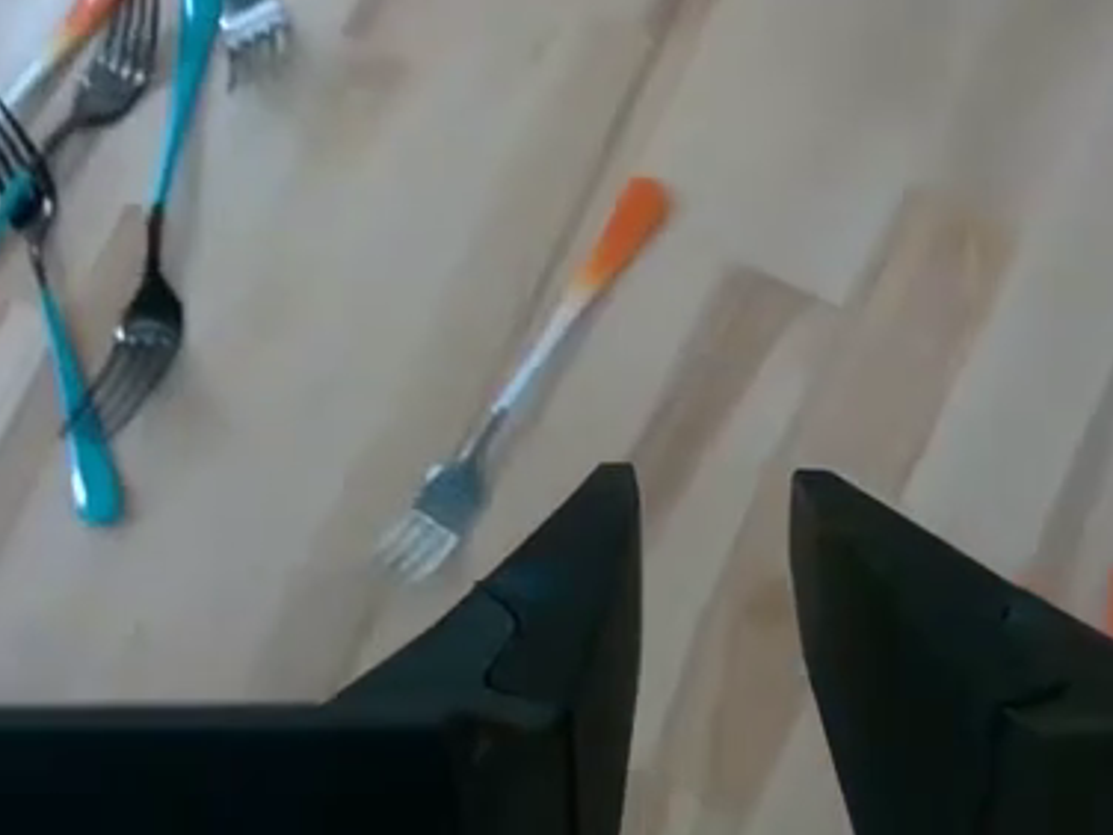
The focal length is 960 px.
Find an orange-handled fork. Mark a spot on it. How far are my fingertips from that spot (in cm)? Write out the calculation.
Where the fingertips would meet: at (719, 508), depth ≈ 11.0 cm
Orange-handled fork: at (421, 540), depth ≈ 33.4 cm
Ahead = object depth − fingertip depth = 33.4 − 11.0 = 22.4 cm
Right of the fingertips ≈ -8.3 cm
Down from the fingertips ≈ 5.0 cm
Straight-line distance = √(ahead² + right² + down²) = √(22.4² + (-8.3)² + 5.0²) = 24.4 cm
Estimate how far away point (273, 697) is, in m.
0.333
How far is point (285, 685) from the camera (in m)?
0.333
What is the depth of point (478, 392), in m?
0.341
